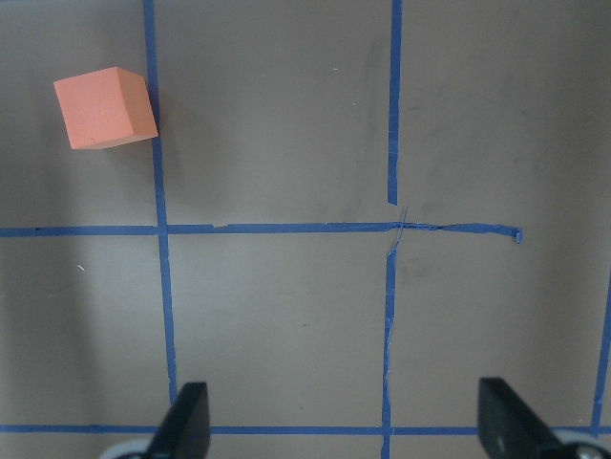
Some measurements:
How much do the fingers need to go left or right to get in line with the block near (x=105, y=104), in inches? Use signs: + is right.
-7.6
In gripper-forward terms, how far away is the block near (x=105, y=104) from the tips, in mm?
244
